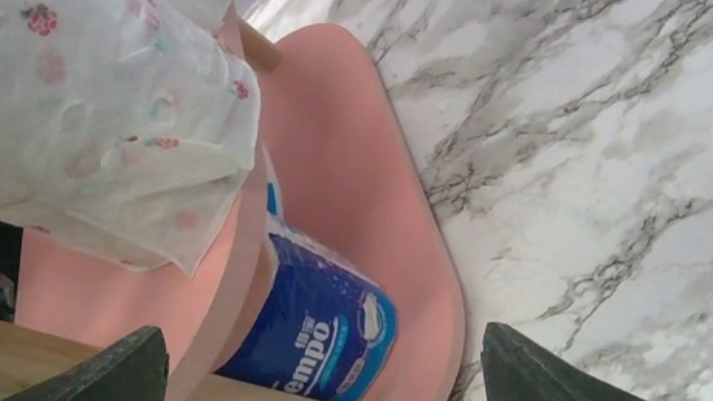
Would the marble at (x=609, y=61) be right of centre in a horizontally flipped copy of this image? Answer: no
Relative to the marble at (x=609, y=61), which way, left or right in the camera view, is the gripper's sideways misalignment? Answer: left
